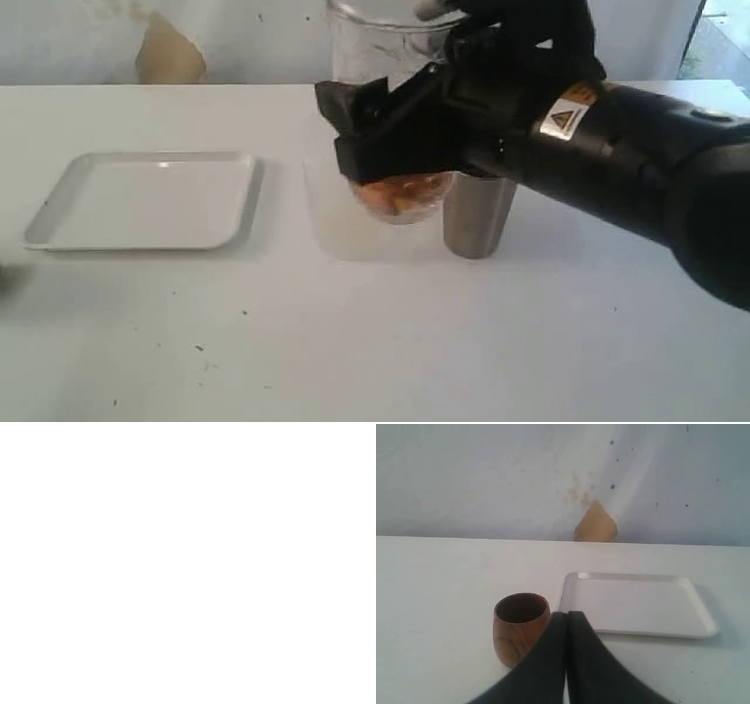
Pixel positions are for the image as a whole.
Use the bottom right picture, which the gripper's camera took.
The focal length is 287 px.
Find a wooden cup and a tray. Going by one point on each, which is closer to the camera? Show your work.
Wooden cup: at (521, 625), depth ~ 31.7 cm
Tray: at (639, 605), depth ~ 48.2 cm
Compare the depths: 31.7 < 48.2
Answer: wooden cup
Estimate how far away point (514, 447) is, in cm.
69.2
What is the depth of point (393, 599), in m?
0.501
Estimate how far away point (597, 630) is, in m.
0.421
